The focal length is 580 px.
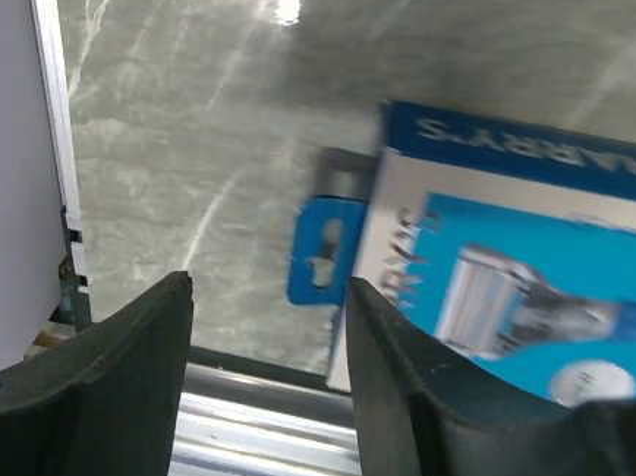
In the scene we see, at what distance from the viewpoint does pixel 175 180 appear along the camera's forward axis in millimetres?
225

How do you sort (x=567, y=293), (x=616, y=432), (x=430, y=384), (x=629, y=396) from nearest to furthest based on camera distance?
(x=616, y=432), (x=430, y=384), (x=567, y=293), (x=629, y=396)

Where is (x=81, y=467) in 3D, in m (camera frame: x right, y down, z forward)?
(-0.030, 0.029, 0.072)

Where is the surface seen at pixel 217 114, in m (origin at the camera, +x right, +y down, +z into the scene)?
(-0.036, -0.045, 0.205)

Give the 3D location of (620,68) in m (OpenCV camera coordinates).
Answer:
(0.093, -0.052, 0.177)

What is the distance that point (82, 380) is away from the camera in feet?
0.258

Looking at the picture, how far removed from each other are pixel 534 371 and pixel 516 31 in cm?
11.9

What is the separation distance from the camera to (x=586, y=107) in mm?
186

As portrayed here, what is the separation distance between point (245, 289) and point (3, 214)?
0.354ft

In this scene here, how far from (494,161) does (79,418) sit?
133 mm

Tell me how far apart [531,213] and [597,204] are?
1.8cm

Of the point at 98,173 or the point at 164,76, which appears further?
the point at 98,173

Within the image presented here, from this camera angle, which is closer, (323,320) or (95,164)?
(95,164)

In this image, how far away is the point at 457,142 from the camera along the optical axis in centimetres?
17.2

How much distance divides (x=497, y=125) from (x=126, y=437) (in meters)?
0.147

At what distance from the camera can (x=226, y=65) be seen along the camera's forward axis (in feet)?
0.634

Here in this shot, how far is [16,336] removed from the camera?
0.922 ft

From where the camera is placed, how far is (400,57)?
18.4 cm

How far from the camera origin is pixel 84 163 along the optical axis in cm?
22.5

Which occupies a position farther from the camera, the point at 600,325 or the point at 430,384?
the point at 600,325

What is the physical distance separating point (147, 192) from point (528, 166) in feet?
0.475

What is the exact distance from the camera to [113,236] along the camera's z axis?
0.813 ft

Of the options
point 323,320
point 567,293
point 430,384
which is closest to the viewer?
point 430,384
